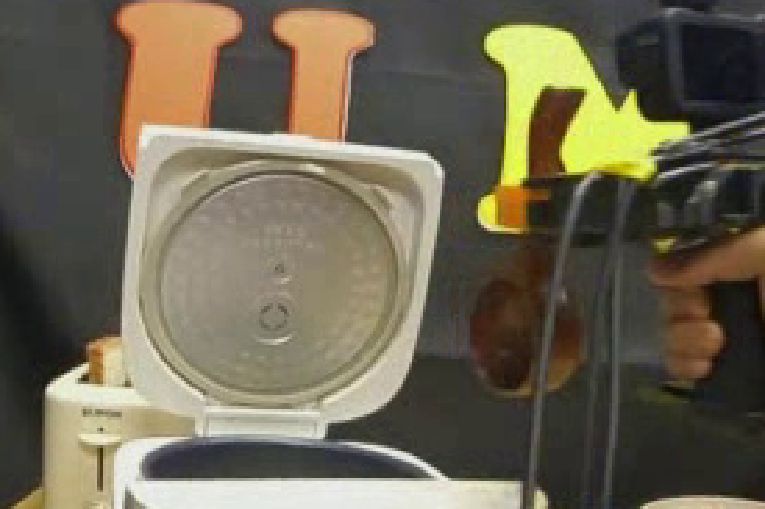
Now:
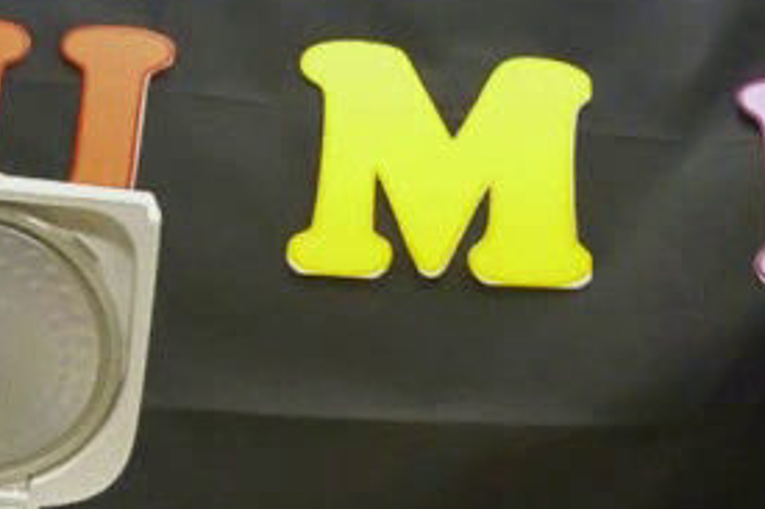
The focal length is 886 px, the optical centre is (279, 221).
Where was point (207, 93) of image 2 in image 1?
[401, 70]
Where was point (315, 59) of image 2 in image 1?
[497, 41]
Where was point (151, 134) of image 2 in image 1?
[356, 107]
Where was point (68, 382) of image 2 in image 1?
[359, 314]
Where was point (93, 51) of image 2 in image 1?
[301, 32]
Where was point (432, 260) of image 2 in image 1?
hidden
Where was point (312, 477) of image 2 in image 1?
[499, 413]
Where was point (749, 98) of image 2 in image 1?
out of view
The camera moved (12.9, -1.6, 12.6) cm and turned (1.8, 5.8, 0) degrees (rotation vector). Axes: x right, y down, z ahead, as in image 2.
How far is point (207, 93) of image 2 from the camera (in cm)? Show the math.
In image 1: (401, 70)
Lens distortion: too large to triangulate
Estimated depth ≈ 99.6 cm
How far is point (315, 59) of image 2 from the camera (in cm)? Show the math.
In image 1: (497, 41)
Lens distortion: too large to triangulate
Estimated depth ≈ 101.0 cm
